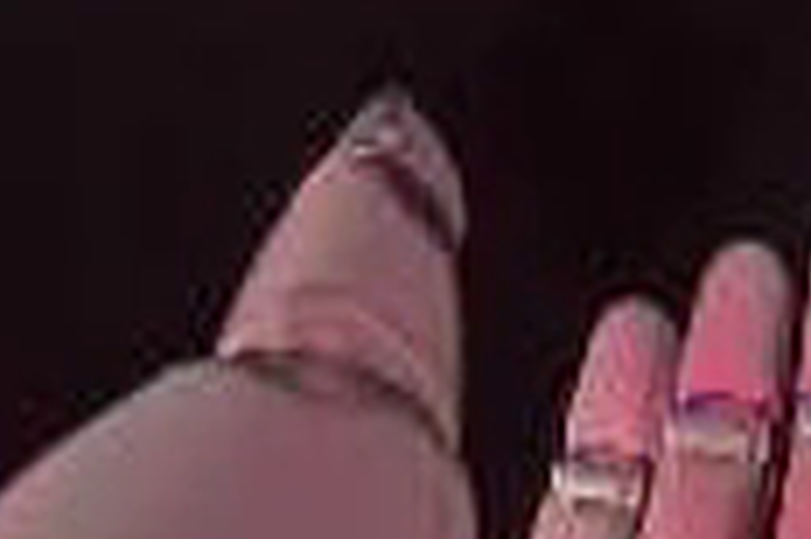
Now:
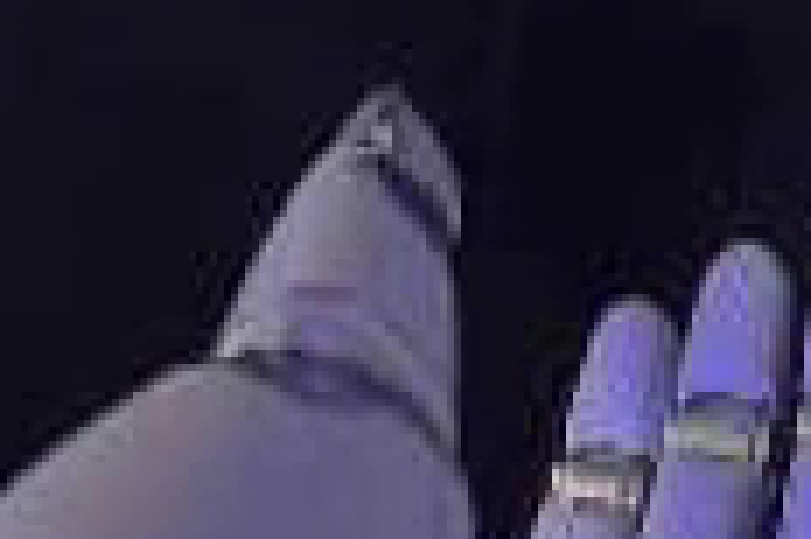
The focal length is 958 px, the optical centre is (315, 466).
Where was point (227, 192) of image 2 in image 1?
[219, 129]
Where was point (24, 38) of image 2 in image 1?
out of view
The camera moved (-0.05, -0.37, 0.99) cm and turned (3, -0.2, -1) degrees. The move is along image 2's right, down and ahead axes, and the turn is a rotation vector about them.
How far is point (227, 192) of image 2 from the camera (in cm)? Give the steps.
Match in image 1: (219, 129)
Lens distortion: too large to triangulate
Depth by eye ≈ 73.9 cm
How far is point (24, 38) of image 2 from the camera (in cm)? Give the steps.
Match in image 1: out of view, so can't triangulate
Depth by eye ≈ 83.2 cm
